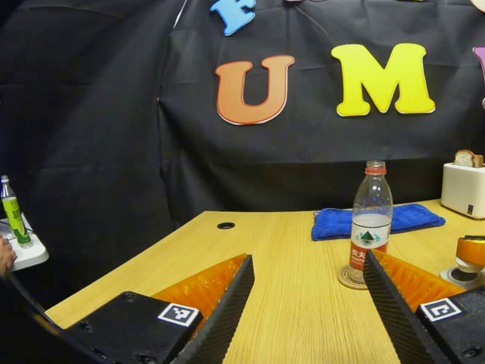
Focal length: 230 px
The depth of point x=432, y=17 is 0.411 metres.
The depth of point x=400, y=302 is 0.070 metres.
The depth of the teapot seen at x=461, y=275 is 0.177 metres.
